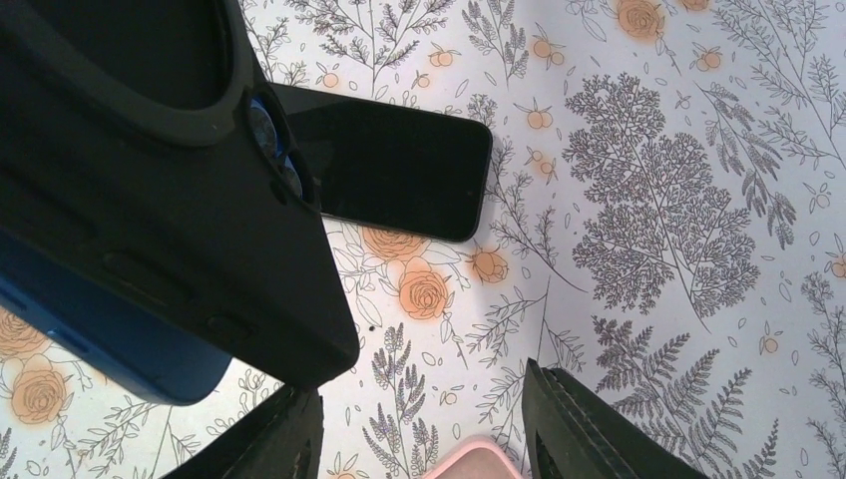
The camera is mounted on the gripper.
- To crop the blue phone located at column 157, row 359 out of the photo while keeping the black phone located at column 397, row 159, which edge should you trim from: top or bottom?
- bottom
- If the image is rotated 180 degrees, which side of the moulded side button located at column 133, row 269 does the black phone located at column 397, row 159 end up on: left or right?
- left
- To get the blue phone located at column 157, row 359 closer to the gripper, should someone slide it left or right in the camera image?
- right
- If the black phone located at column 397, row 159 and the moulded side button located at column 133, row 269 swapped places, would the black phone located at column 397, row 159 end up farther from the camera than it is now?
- no
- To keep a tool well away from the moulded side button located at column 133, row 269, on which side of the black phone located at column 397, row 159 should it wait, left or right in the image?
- right
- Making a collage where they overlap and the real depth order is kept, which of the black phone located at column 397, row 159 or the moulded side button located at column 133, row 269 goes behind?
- the black phone
